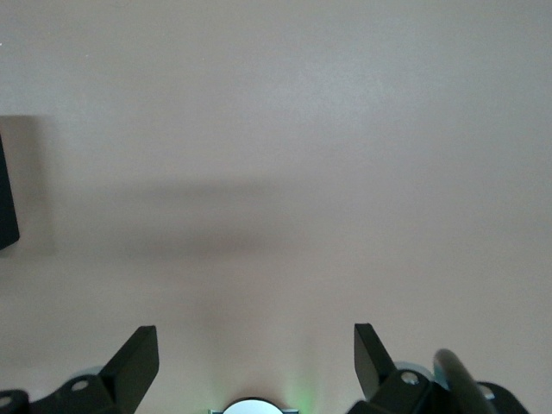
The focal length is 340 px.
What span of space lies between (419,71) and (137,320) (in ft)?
2.24

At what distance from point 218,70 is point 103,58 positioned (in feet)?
0.63

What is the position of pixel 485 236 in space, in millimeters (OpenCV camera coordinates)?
(375, 52, 600)

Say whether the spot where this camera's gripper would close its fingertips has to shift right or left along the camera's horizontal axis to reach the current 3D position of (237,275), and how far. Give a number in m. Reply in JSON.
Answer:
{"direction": "left", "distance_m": 0.065}

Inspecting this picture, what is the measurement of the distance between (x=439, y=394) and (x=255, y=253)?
0.52 meters

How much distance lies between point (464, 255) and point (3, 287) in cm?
87.8

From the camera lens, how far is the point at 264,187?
1.929ft

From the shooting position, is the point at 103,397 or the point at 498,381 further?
the point at 498,381

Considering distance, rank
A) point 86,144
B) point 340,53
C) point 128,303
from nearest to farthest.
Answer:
point 340,53 → point 86,144 → point 128,303

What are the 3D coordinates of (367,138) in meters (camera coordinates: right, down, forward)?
(0.152, -0.119, 0.566)

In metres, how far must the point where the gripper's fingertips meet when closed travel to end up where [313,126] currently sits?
0.45

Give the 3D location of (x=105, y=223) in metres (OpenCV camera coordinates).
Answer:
(-0.316, 0.028, 0.609)

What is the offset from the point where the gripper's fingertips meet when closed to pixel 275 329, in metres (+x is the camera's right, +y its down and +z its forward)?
(0.006, 0.177, 0.486)

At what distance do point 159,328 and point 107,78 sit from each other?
46.7 centimetres

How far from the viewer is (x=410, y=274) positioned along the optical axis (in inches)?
24.38

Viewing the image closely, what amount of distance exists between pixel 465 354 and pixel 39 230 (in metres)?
0.85

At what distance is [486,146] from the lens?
56.5 cm

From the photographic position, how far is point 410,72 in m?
0.54

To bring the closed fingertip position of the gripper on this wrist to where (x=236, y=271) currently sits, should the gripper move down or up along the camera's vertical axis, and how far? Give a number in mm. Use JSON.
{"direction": "down", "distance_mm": 58}

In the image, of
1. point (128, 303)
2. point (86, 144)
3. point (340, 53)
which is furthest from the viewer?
point (128, 303)

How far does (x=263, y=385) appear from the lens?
679 mm

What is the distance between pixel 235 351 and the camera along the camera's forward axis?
0.66m

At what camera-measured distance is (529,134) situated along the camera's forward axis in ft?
1.83

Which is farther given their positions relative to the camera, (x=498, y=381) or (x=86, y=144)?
(x=498, y=381)

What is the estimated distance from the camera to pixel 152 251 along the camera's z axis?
0.62 m

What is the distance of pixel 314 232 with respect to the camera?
604mm

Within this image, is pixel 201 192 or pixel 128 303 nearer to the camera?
pixel 201 192
